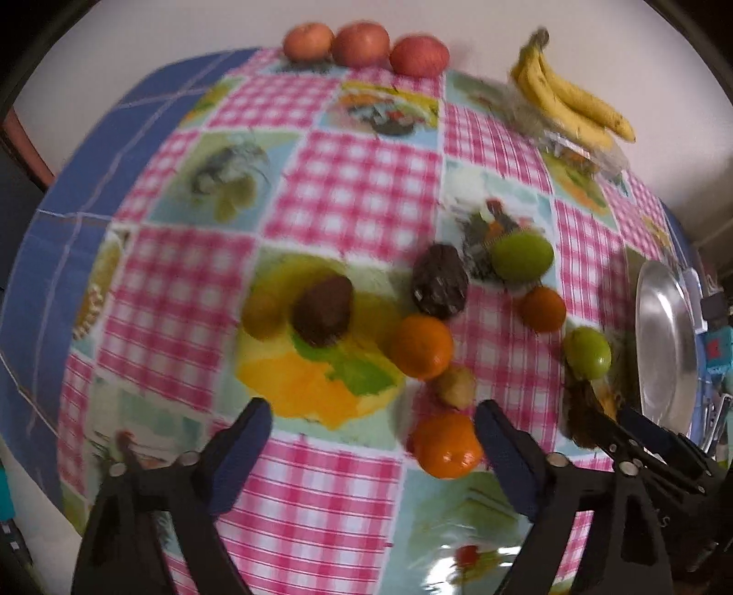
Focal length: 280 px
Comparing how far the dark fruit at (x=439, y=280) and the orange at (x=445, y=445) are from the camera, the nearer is the orange.
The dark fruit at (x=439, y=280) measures 3.6 cm across.
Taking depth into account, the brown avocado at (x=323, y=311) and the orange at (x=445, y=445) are 9.8 cm apart.
